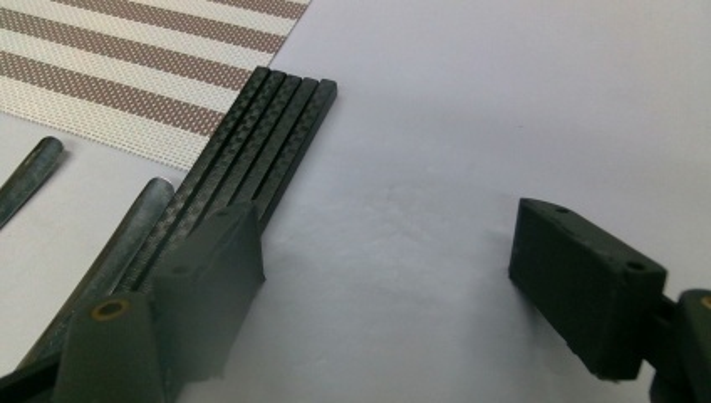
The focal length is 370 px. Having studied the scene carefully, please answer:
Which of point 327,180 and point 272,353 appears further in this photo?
point 327,180

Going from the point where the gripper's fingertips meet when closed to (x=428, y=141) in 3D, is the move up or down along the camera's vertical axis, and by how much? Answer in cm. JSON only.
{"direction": "up", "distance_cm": 2.7}

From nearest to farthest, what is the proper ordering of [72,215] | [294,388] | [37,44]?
[294,388] < [72,215] < [37,44]

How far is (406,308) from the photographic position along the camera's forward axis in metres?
0.100

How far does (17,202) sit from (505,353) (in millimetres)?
152

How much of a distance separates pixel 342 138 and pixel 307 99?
19 mm

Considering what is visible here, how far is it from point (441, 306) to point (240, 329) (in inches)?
2.15

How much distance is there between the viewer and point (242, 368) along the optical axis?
0.093 m

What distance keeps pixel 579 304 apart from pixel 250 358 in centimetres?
7.7

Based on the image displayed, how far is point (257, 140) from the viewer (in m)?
0.121

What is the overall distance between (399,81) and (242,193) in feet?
0.241

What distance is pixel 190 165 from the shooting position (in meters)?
0.122

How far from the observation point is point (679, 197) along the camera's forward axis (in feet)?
0.379

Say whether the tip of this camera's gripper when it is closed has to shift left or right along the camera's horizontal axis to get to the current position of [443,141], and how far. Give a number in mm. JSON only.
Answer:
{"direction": "right", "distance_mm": 22}

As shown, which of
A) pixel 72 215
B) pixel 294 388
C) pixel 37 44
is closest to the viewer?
pixel 294 388

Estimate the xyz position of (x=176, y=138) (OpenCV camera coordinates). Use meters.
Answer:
(-0.062, -0.021, 0.128)

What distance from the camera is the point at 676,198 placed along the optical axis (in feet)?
0.379

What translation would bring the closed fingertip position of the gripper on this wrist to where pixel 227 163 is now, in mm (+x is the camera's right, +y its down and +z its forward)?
(-50, -18, 5)

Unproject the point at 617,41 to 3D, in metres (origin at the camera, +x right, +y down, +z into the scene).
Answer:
(0.110, -0.066, 0.151)

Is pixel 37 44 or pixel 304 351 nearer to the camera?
pixel 304 351

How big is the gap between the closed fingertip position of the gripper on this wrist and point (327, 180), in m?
0.023

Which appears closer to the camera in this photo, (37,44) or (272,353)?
(272,353)

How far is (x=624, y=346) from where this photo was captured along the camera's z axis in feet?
0.206

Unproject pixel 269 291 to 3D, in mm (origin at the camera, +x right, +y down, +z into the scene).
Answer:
(-24, 26, 102)

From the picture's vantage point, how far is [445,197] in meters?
0.116

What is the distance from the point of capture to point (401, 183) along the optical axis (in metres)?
0.119

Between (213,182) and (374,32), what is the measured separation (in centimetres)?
9.3
